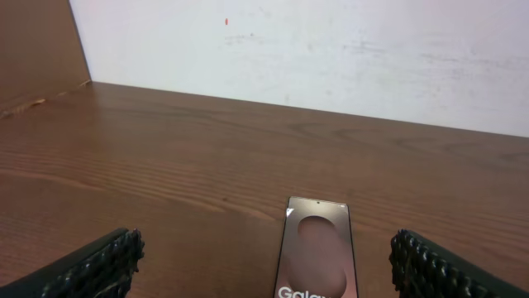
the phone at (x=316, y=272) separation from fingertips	18.9 cm
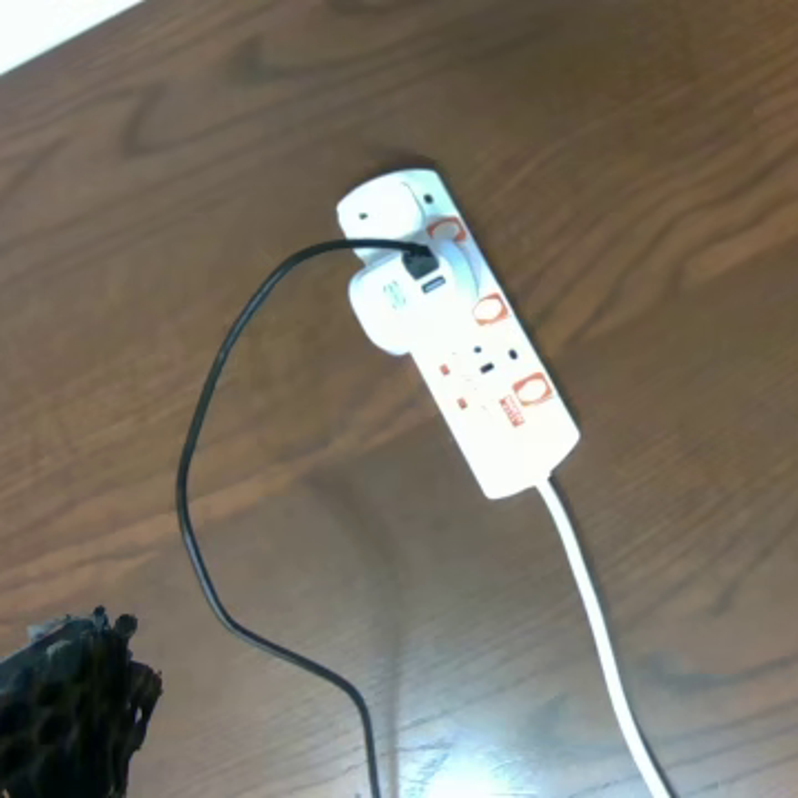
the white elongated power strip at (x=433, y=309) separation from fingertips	31.0 cm
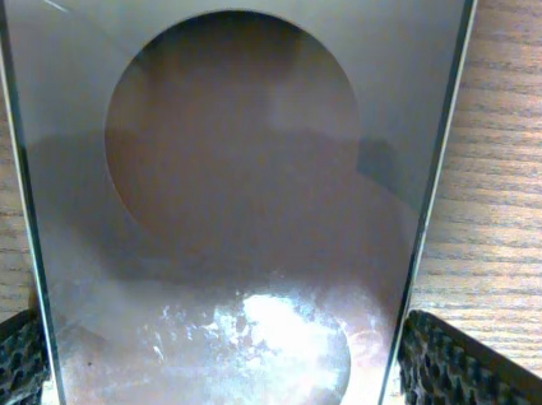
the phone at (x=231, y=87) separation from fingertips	5.6 cm
